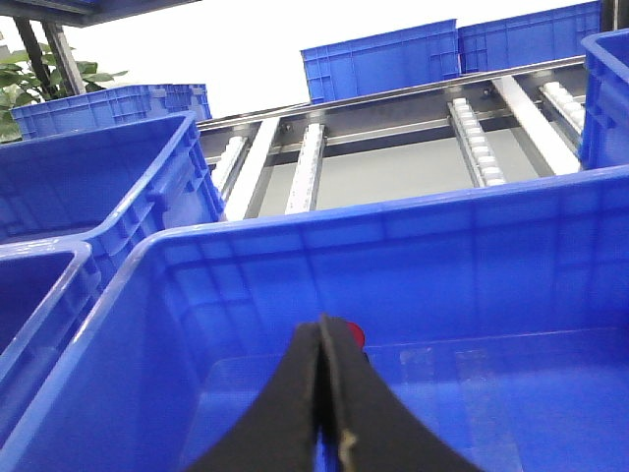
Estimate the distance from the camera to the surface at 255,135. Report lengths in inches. 40.1 inches.
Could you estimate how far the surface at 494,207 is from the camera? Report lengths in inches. 14.4 inches.
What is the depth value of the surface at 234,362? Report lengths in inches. 19.0 inches.
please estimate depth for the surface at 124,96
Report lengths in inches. 55.3 inches.
